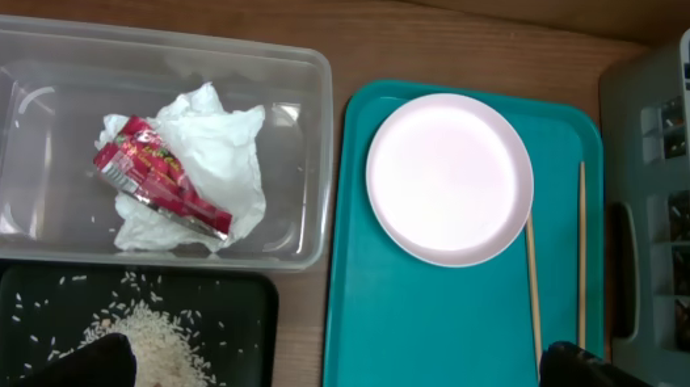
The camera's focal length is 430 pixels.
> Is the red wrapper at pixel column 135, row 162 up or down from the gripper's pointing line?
down
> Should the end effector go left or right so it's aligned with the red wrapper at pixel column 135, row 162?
left
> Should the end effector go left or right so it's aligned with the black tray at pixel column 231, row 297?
left
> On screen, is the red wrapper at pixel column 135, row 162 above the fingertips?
yes
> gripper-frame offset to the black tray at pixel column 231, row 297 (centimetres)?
left: 10.7cm, down: 19.4cm, forward: 26.9cm
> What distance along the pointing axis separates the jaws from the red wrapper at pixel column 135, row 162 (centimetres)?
28.6cm
